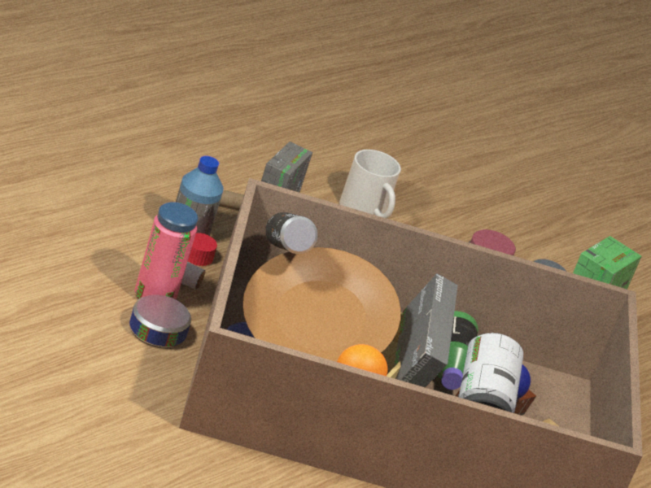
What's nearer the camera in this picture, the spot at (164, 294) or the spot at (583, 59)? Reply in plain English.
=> The closer one is the spot at (164, 294).
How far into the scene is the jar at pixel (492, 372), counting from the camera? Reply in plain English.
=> 286 cm.
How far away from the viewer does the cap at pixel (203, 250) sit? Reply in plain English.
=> Estimated at 320 cm.
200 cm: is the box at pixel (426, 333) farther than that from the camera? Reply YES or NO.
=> YES
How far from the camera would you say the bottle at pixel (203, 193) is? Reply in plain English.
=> 319 cm.
